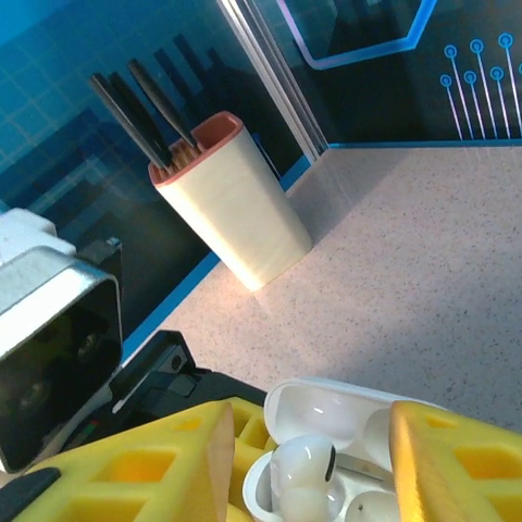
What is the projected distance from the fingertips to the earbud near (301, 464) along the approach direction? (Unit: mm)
8 millimetres

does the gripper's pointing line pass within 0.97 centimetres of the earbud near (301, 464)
no

